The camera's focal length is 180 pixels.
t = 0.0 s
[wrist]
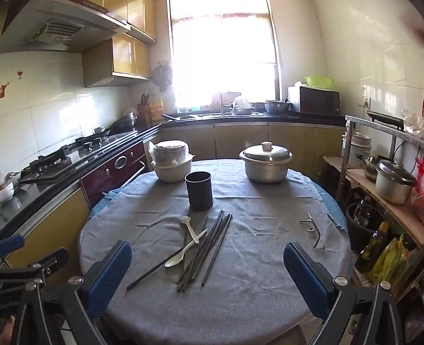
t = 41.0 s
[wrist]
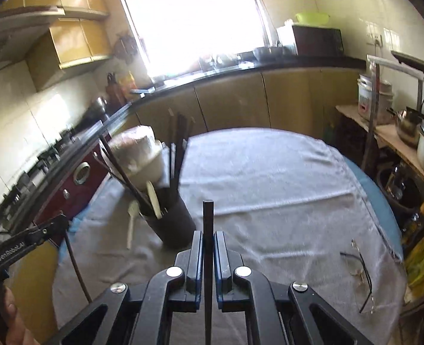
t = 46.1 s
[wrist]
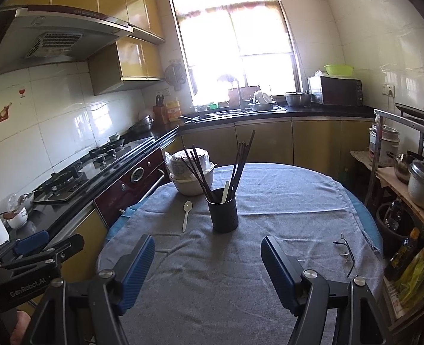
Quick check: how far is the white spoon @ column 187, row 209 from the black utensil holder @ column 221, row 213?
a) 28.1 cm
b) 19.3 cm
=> b)
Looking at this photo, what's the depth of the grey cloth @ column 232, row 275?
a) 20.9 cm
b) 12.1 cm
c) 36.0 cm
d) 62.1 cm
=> c)
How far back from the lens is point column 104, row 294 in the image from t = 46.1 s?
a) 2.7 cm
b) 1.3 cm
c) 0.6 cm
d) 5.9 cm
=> d)
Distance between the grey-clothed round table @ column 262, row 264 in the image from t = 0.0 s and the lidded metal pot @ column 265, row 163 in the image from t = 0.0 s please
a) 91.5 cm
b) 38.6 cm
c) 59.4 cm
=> b)
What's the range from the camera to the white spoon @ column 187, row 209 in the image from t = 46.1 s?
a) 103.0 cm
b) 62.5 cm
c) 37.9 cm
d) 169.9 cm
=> b)
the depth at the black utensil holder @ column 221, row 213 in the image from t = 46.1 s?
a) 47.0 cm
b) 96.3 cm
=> a)
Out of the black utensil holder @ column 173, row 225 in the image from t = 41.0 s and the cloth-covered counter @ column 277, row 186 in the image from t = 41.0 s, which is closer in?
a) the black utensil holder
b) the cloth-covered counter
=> a)
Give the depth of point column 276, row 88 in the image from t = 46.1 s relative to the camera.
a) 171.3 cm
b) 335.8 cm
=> a)
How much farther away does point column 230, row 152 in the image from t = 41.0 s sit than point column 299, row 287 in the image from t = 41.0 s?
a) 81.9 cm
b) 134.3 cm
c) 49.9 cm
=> c)
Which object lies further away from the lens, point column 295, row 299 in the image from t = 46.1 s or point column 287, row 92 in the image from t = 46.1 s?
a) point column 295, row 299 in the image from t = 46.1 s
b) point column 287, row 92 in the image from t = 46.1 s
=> b)
